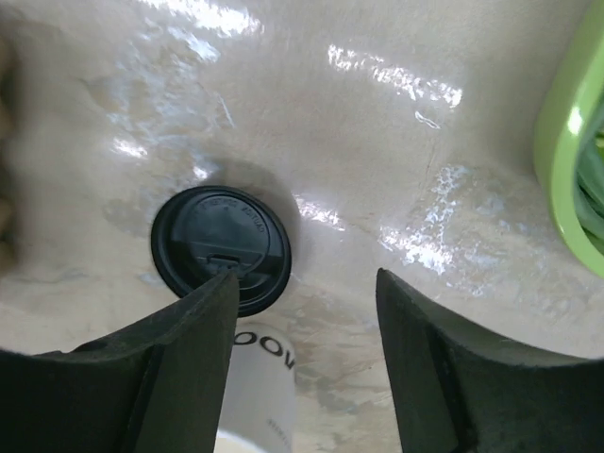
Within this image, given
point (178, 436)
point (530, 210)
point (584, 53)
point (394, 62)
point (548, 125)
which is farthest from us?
point (530, 210)

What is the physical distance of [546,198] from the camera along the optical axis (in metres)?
0.168

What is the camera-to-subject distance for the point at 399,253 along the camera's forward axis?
0.257m

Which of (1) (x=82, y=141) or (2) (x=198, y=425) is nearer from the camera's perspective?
(2) (x=198, y=425)

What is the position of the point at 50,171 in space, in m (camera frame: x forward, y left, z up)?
(0.263, 0.185, 0.044)

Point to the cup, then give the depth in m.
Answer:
[265,377], 0.233 m

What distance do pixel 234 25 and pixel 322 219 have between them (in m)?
0.131

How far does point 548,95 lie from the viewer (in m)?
0.203

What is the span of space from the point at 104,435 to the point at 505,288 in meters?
0.262

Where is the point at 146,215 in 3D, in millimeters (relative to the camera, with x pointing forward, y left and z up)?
(267, 118, 12)

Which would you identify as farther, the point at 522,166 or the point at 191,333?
the point at 522,166

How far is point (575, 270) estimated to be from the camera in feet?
0.813

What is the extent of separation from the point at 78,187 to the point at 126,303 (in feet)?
0.317

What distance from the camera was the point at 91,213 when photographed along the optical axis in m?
0.271

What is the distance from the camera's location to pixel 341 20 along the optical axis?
211 mm

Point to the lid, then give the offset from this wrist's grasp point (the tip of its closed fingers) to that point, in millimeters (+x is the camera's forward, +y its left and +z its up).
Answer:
[222,247], offset (109, 59, 7)

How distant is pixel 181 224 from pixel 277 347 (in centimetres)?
11.1

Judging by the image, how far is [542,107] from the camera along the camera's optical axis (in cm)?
21.4

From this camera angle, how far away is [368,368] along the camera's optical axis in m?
0.293
